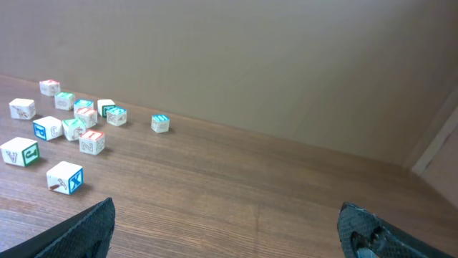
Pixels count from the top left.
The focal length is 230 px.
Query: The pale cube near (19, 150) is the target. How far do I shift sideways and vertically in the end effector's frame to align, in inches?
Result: Left 11.8 in, down 3.8 in.
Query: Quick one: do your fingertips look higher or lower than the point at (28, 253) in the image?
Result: Higher.
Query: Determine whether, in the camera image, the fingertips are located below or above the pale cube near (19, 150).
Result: Below.
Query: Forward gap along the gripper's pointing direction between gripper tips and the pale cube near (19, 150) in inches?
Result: 8.5 in.
